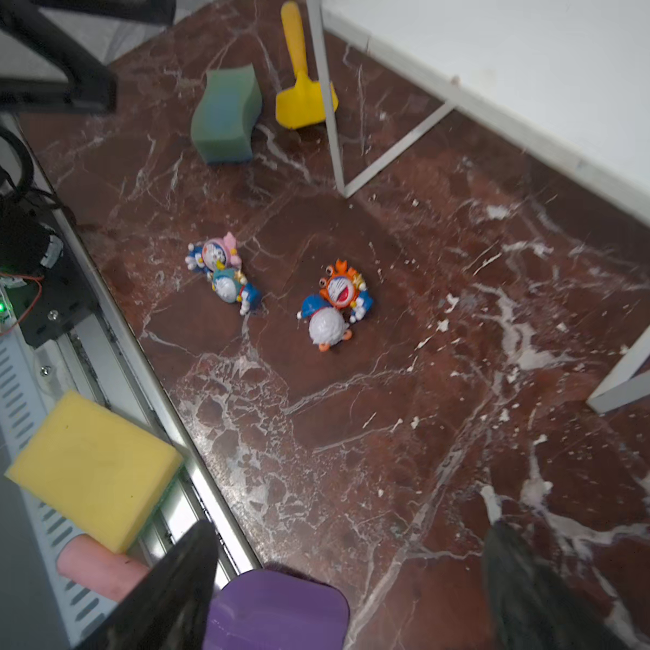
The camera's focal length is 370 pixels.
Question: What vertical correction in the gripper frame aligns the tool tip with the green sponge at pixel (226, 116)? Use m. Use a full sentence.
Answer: The gripper's vertical error to the green sponge at pixel (226, 116), expressed in its own frame, is 0.101m up.

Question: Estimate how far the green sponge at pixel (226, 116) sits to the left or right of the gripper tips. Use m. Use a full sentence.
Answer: Laterally, the green sponge at pixel (226, 116) lies away from the gripper tips by 0.125m to the left.

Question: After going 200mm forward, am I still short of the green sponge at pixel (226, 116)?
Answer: yes

